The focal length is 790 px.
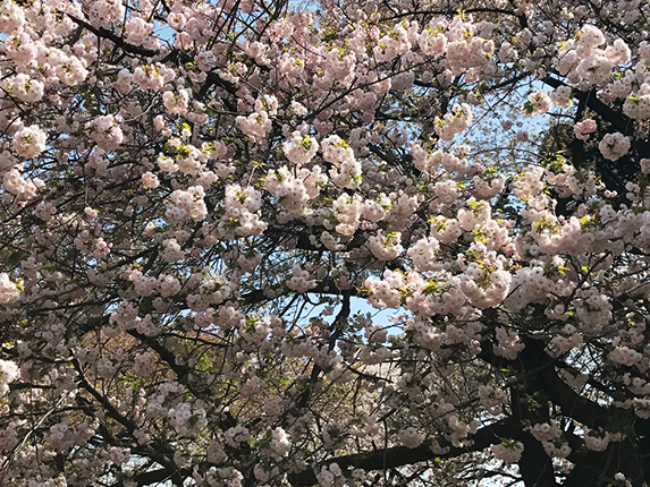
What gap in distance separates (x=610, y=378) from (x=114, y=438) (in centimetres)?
617

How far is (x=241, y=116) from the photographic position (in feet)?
25.2

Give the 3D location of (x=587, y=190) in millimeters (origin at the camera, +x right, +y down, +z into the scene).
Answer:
(2720, -546, 8081)

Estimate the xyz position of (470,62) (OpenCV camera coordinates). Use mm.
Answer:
(1466, -1821, 7932)

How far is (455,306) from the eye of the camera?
557 cm

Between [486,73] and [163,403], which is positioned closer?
[163,403]

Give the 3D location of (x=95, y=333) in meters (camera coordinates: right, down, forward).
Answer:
(-2.61, 1.03, 9.03)

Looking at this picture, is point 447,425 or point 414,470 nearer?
point 447,425

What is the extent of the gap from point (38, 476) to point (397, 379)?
3772mm

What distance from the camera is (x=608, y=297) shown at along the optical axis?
6.28 meters

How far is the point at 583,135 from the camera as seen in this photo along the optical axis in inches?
344

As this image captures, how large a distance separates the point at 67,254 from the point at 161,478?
2894mm

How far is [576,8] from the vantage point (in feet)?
35.0

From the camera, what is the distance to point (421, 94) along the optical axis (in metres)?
10.5

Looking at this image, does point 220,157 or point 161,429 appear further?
point 161,429

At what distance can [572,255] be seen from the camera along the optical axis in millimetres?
6345

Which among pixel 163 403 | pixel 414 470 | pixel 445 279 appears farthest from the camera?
pixel 414 470

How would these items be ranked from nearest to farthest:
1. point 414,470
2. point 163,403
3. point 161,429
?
point 163,403 < point 161,429 < point 414,470

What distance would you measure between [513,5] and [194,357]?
6.26 m

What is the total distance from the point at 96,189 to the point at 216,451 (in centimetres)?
269

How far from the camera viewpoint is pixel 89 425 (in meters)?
8.58

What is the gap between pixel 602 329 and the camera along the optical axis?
281 inches

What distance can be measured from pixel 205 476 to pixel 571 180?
4.31m
